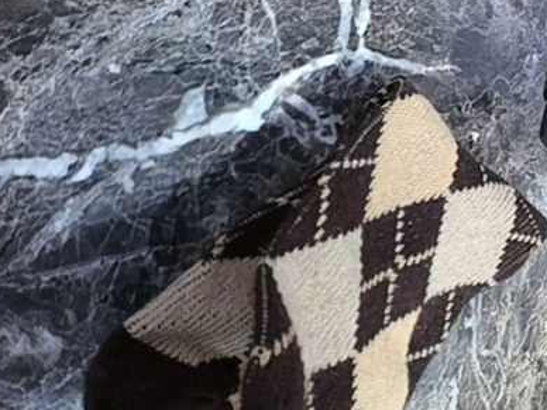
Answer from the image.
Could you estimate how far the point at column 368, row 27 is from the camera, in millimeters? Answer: 154
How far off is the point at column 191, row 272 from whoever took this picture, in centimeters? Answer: 11.7
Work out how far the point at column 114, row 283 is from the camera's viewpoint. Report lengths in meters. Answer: 0.123
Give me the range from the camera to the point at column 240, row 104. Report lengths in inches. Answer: 5.4
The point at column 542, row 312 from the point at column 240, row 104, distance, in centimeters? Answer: 16.6
